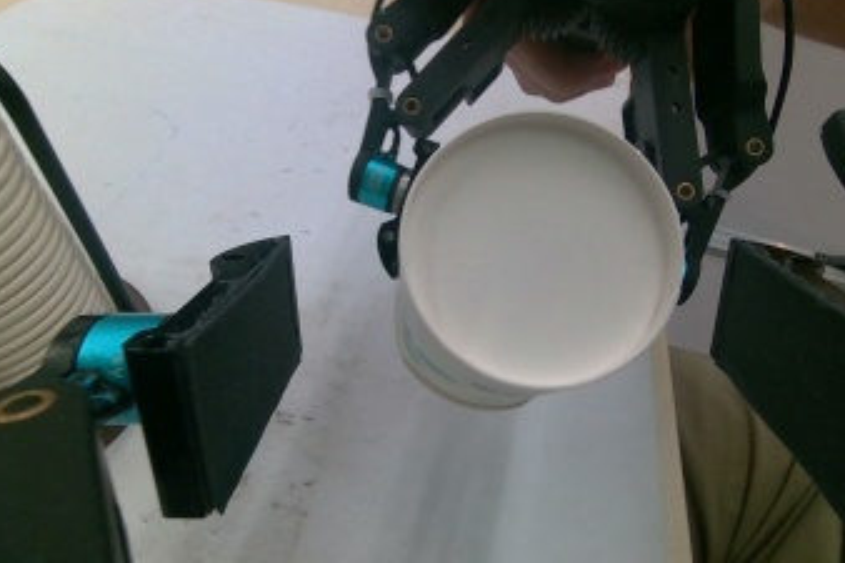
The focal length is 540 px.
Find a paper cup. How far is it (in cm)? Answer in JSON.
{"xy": [541, 233], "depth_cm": 12.3}
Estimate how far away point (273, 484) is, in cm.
21.1
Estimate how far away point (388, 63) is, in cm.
15.6
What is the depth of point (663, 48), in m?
0.149
